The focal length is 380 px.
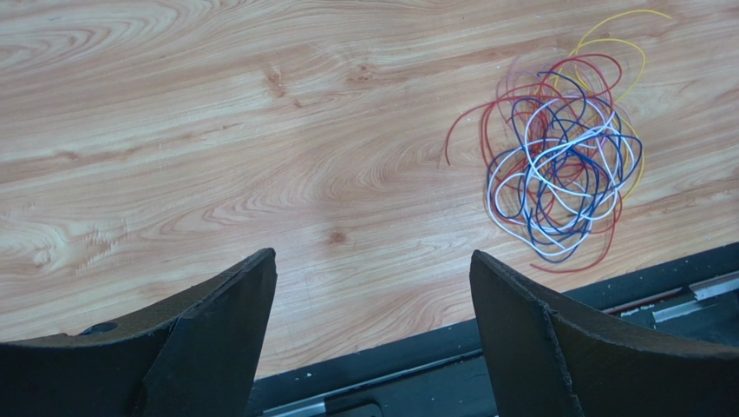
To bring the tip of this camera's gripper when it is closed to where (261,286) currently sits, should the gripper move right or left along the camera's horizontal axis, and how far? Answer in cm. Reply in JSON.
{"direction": "left", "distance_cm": 3.8}

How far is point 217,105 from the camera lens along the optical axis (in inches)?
14.79

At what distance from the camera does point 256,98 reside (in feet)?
1.244

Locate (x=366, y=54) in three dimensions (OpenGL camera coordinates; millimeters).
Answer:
(-10, 165, -391)

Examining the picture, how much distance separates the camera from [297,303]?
0.373 m

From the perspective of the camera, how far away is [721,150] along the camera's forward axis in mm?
420

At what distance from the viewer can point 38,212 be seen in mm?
357

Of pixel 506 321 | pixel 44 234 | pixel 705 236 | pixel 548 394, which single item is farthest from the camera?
pixel 705 236

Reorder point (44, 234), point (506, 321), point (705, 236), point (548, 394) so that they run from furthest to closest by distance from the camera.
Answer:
point (705, 236) → point (44, 234) → point (506, 321) → point (548, 394)

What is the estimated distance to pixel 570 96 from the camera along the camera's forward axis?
0.404 meters

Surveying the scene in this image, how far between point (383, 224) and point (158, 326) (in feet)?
1.037

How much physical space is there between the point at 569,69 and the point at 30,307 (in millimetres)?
598

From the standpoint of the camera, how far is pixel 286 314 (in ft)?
1.220

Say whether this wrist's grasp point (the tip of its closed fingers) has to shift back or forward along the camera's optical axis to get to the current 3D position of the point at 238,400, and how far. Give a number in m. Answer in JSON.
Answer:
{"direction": "back", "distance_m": 0.041}

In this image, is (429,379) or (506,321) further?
(429,379)

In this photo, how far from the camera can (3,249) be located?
35.3cm

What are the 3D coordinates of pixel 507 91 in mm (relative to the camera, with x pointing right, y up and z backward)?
(142, 129, -402)

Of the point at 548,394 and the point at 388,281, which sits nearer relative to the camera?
the point at 548,394

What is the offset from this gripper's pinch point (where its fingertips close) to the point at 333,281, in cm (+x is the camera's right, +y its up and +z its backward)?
(-4.1, -5.2, -22.8)

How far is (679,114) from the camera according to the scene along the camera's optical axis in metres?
0.418

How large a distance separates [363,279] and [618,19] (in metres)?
0.404

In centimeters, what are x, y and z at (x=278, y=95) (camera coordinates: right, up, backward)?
(-9.9, 11.9, -38.1)

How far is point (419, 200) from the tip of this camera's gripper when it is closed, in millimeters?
245

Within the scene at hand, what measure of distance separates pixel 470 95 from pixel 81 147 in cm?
39.6

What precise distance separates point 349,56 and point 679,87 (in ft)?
1.223

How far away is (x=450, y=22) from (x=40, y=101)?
1.381 ft
